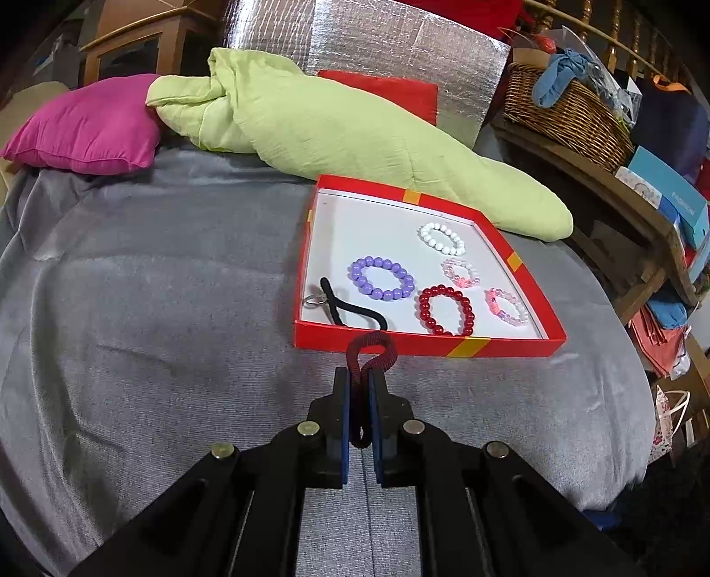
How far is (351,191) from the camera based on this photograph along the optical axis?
0.381 metres

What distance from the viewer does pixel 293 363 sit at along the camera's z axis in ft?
0.596

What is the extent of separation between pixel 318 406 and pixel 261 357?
100 millimetres

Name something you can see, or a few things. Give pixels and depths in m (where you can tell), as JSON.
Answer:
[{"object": "dark red hair tie", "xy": [371, 351]}, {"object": "grey cover", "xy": [154, 311], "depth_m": 0.180}]

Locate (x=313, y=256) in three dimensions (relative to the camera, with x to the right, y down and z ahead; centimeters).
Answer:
(-4.1, -3.2, 26.7)

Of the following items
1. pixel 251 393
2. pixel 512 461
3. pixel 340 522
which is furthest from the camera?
pixel 251 393

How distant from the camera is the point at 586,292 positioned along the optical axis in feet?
1.295

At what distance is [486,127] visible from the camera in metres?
0.895

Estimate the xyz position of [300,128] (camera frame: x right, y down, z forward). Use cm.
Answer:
(-7.7, -22.9, 33.8)

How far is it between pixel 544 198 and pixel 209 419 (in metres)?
0.630

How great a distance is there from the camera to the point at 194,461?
114mm

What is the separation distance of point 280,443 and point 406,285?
8.13 inches

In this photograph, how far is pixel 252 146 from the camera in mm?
353

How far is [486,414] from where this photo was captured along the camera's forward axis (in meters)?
0.176

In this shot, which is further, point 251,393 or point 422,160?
point 422,160

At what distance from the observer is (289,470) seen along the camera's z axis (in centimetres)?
6.0

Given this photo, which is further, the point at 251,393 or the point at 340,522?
the point at 251,393
